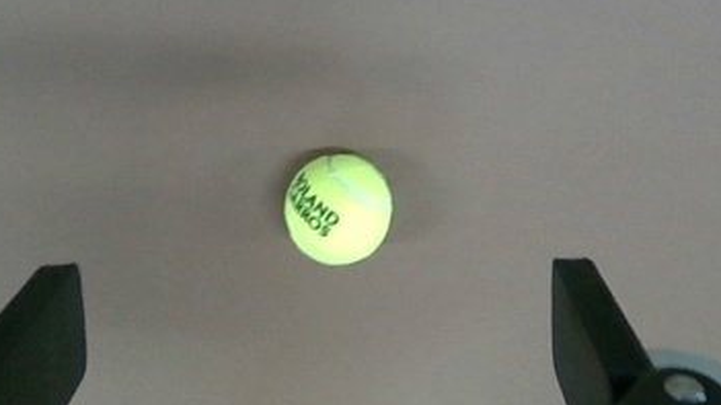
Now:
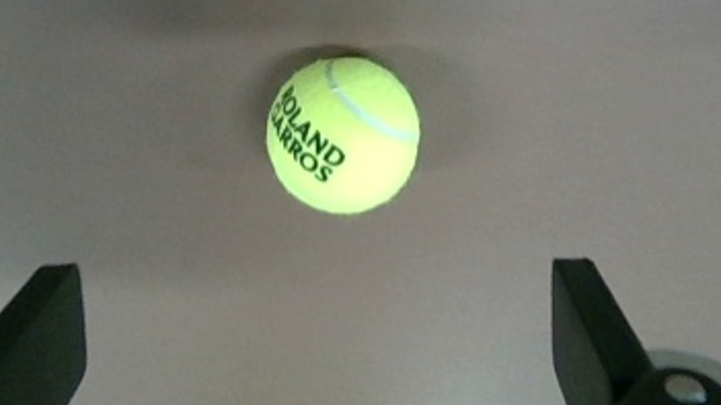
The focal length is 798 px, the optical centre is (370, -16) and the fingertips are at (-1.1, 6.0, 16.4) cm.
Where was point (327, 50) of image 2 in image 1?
[328, 150]
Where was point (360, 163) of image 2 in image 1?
[350, 224]
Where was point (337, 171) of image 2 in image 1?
[334, 230]
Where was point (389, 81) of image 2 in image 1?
[370, 169]
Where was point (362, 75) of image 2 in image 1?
[352, 164]
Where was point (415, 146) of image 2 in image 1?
[389, 216]
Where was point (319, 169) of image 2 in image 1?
[321, 228]
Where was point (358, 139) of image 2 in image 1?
[349, 207]
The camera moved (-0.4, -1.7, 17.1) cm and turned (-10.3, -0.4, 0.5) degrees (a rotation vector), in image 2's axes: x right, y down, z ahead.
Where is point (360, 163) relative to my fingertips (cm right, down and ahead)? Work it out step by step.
In image 1: (350, 224)
Lens distortion: small
Without the rotation = (350, 224) rotated by (10.3, 0.4, -0.5) degrees = (358, 74)
Disparity in y = 74 - 163 = -89 px
Pixels from centre = 74 - (-16) = 90 px
Depth = (focal length * move down - pixels from centre * move ahead) / disparity = (798 * (-1.7) - 90 * 17.1) / (-89) = (-1356.6 - 1539) / (-89) = -2895.6 / (-89) = 32.5 cm
Right of the camera = (x - centre x) * depth / focal length = (360 - 370) * 32.5 / 798 = -0.4 cm
Down from the camera = (y - centre y) * depth / focal length = (163 - (-16)) * 32.5 / 798 = 7.3 cm
From the fingertips = (right, down, depth) - fingertips = (-0.4, 7.3, 32.5) - (-1.1, 6.0, 16.4) = (0.7, 1.3, 16.1) cm
Between the fingers? no
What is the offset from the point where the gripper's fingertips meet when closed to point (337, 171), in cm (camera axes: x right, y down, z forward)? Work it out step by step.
In image 1: (334, 230)
Lens distortion: small
Without the rotation = (334, 230) rotated by (10.3, 0.4, -0.5) degrees = (342, 80)
Disparity in y = 80 - 171 = -91 px
Pixels from centre = 80 - (-16) = 96 px
Depth = (focal length * move down - pixels from centre * move ahead) / disparity = (798 * (-1.7) - 96 * 17.1) / (-91) = (-1356.6 - 1641.6) / (-91) = -2998.2 / (-91) = 32.9 cm
Right of the camera = (x - centre x) * depth / focal length = (337 - 370) * 32.9 / 798 = -1.4 cm
Down from the camera = (y - centre y) * depth / focal length = (171 - (-16)) * 32.9 / 798 = 7.7 cm
From the fingertips = (right, down, depth) - fingertips = (-1.4, 7.7, 32.9) - (-1.1, 6.0, 16.4) = (-0.3, 1.7, 16.5) cm
Between the fingers? no
